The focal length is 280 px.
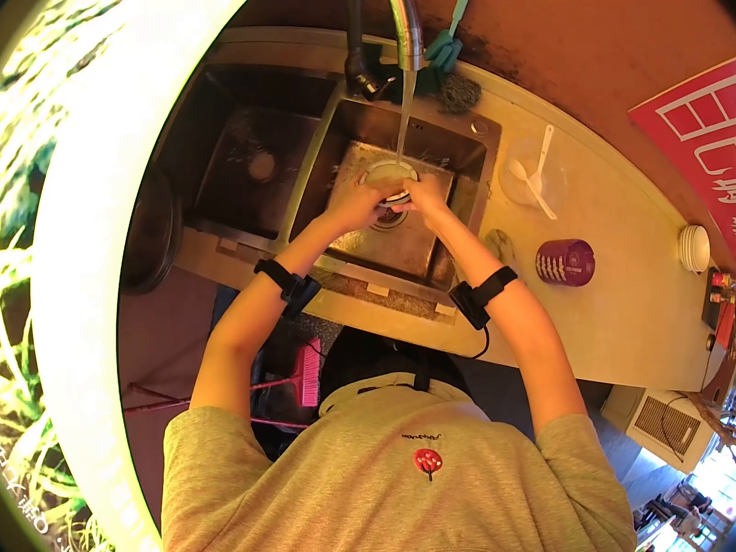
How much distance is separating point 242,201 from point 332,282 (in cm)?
39.4

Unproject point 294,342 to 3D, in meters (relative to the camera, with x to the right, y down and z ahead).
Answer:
(-0.400, 0.358, 1.467)

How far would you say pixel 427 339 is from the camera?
51.9 centimetres

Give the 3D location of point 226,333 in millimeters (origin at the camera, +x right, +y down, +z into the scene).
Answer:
(-160, 65, 287)

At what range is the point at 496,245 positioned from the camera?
464 millimetres

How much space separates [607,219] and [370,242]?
2.050 ft

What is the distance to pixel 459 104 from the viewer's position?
1.516 feet

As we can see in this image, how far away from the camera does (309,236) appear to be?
0.360 meters

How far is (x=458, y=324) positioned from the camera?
0.517 metres

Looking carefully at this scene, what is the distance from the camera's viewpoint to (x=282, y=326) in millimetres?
1448

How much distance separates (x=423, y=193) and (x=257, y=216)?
0.475 meters

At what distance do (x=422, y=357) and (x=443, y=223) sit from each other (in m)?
0.236

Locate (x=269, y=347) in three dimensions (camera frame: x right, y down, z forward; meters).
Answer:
(-0.546, 0.394, 1.470)

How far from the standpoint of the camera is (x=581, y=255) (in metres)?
0.437

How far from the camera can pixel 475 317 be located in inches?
14.46

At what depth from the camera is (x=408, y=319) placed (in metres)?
0.527
